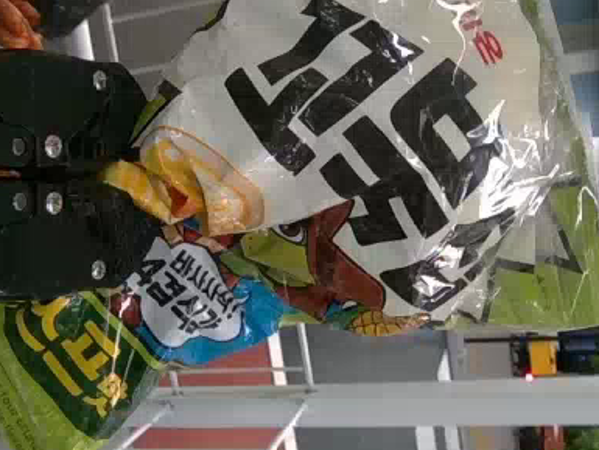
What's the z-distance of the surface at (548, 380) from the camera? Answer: 27.1 centimetres
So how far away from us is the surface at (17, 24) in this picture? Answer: 24.8 centimetres
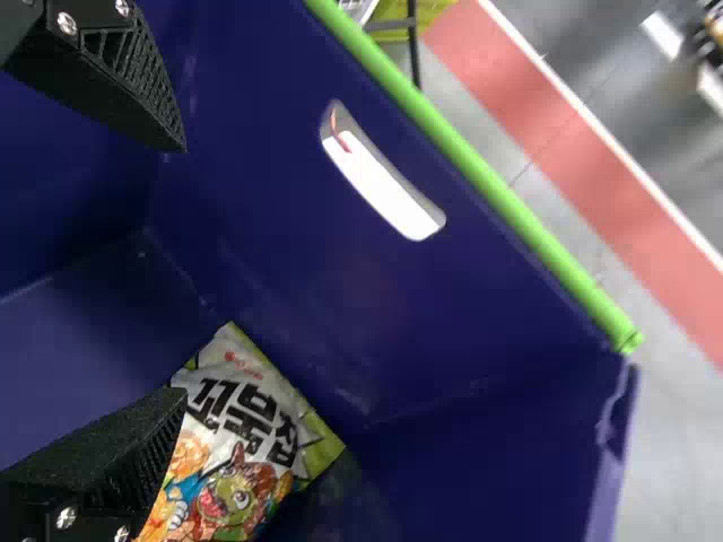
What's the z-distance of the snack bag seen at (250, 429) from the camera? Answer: 38.0 centimetres
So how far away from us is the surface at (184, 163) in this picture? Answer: 38.2 centimetres
